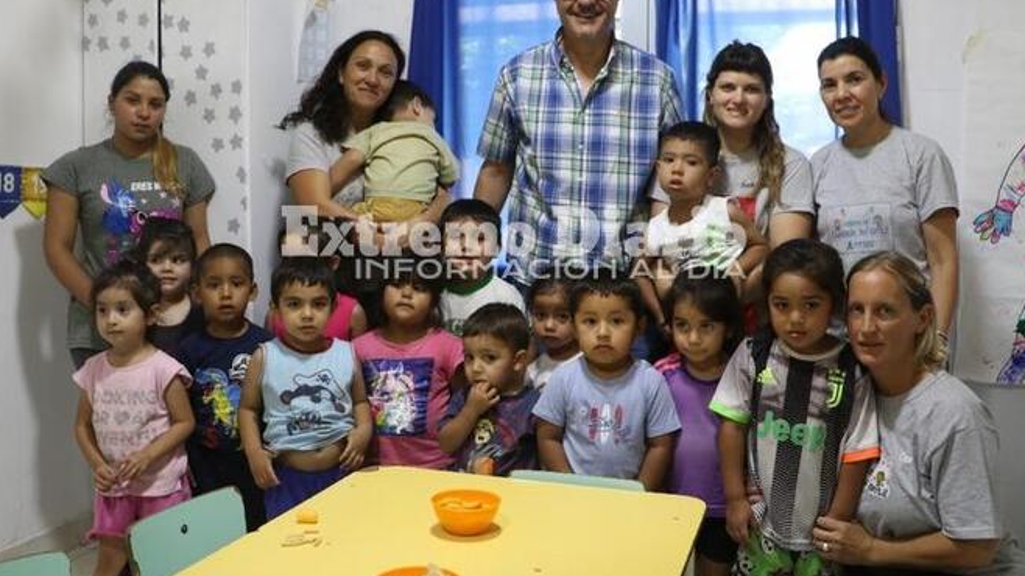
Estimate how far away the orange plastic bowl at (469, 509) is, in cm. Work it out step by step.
Edge pixels: (432, 506), (499, 506)
Physical span ≈ 11.4 cm
Apparent span = 499 - 432 = 67 px
Focal length ≈ 940 px
Depth = focal length · physical span / apparent span = 940 · 11.4 / 67 = 159.9 cm
